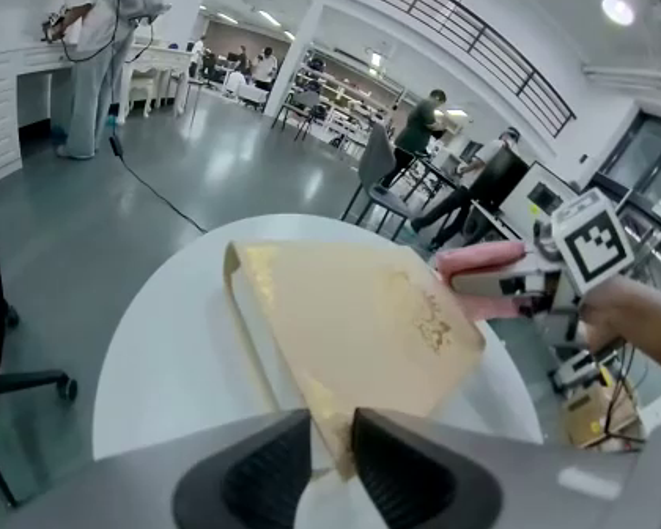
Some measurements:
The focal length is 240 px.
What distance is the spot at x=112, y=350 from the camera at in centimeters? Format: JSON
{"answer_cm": 12.4}
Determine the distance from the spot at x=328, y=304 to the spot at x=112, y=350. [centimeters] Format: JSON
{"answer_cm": 16.1}
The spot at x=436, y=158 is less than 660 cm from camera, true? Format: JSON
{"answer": true}
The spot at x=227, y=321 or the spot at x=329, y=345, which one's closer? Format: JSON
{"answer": "spot at x=329, y=345"}
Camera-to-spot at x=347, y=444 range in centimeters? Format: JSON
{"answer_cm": 11.0}
